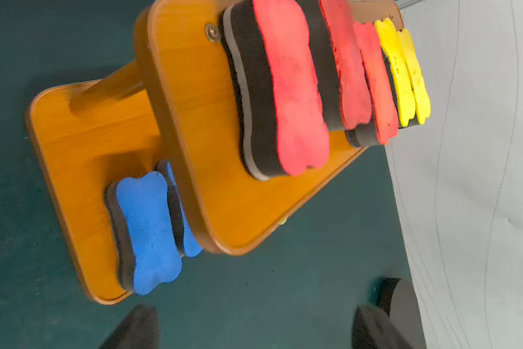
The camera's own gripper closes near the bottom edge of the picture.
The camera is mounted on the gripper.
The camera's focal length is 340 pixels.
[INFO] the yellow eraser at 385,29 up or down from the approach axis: Up.
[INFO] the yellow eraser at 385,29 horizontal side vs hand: Right.
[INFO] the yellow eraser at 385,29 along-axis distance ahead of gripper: 17.1 centimetres.
